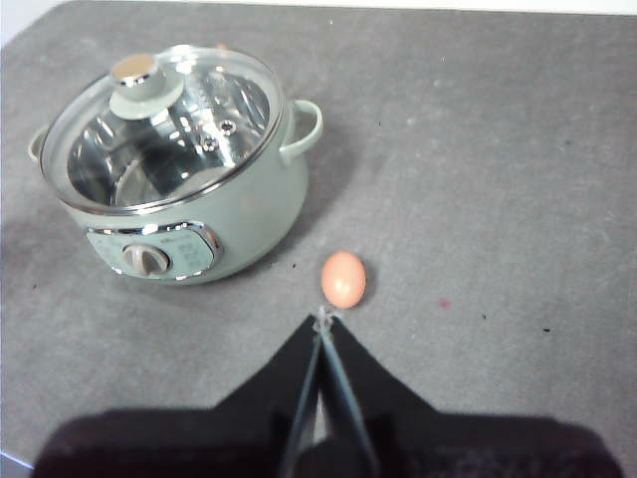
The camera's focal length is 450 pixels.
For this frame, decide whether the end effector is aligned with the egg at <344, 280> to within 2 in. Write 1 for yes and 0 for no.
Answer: 0
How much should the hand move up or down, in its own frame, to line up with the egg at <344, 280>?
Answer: 4.5 in down
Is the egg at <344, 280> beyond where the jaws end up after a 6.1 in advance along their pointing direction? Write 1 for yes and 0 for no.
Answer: 1
